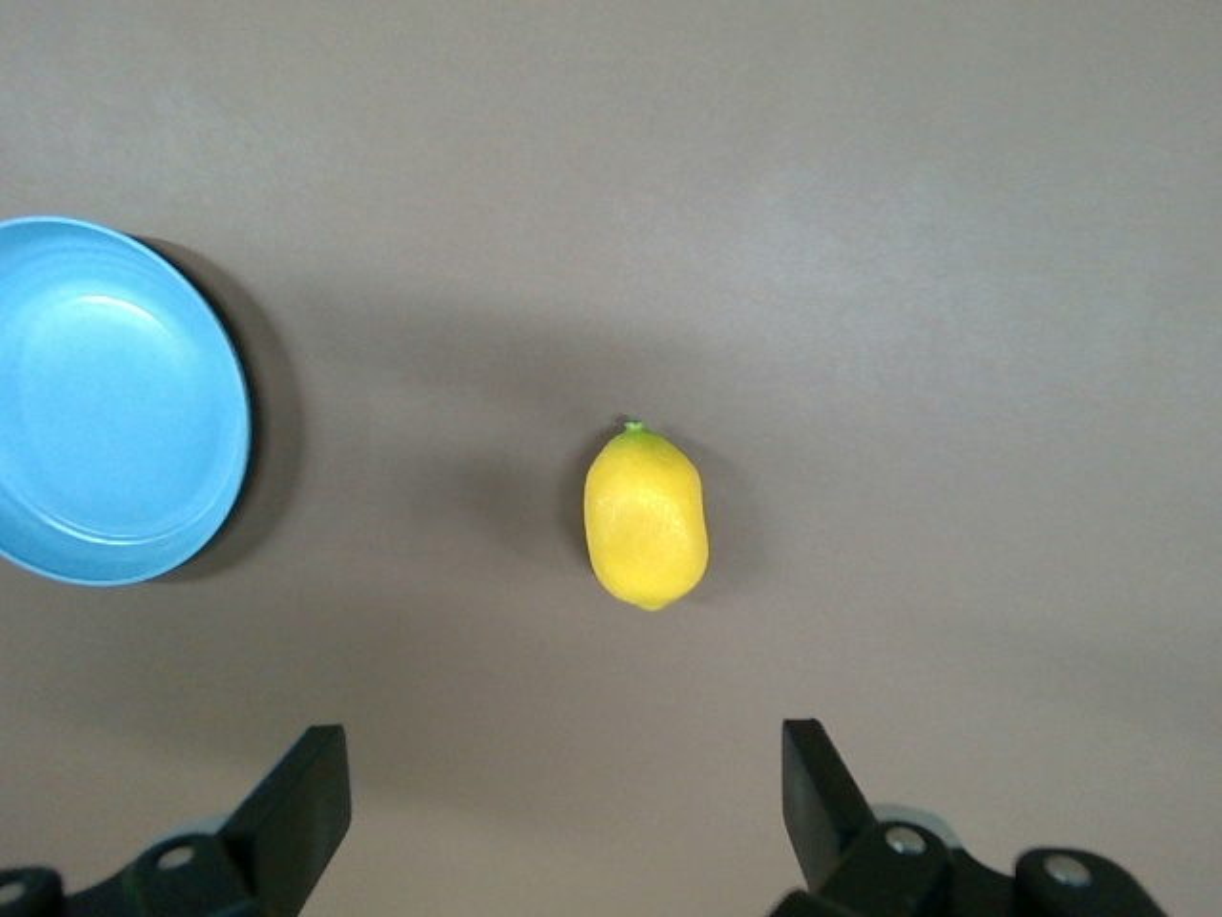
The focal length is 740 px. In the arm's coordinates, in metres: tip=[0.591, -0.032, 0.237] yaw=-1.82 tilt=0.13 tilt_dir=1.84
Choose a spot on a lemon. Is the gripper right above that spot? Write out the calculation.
Lemon: at (648, 518)
Going straight down, the gripper lands at: (632, 525)
Gap right in the image ≈ 0.008 m
Gap up in the image ≈ 0.003 m
Image right, in the arm's axes = (cos(yaw), sin(yaw)) = (cos(-1.82), sin(-1.82)) = (-0.247, -0.969)
Image up, in the arm's axes = (-sin(yaw), cos(yaw)) = (0.969, -0.247)
Move = gap right * image right + gap up * image up = 0.008 * (-0.247, -0.969) + 0.003 * (0.969, -0.247) = (0.001, -0.008) m
New position = tip + move = (0.591, -0.032) + (0.001, -0.008) = (0.592, -0.040) m
Length of the move = sqrt(0.001^2 + (-0.008)^2) = 0.008 m
Lined up (within 0.02 m)? 0.008 < 0.02, so yes
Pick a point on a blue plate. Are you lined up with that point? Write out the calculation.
Blue plate: at (105, 398)
Going straight down, the gripper lands at: (632, 525)
Gap right in the image ≈ -0.295 m
Gap up in the image ≈ 0.053 m
Image right, in the arm's axes = (cos(yaw), sin(yaw)) = (cos(-1.82), sin(-1.82)) = (-0.247, -0.969)
Image up, in the arm's axes = (-sin(yaw), cos(yaw)) = (0.969, -0.247)
Move = gap right * image right + gap up * image up = -0.295 * (-0.247, -0.969) + 0.053 * (0.969, -0.247) = (0.124, 0.273) m
New position = tip + move = (0.591, -0.032) + (0.124, 0.273) = (0.715, 0.241) m
Length of the move = sqrt(0.124^2 + 0.273^2) = 0.300 m
Lined up (within 0.02 m)? 0.300 >= 0.02, so no
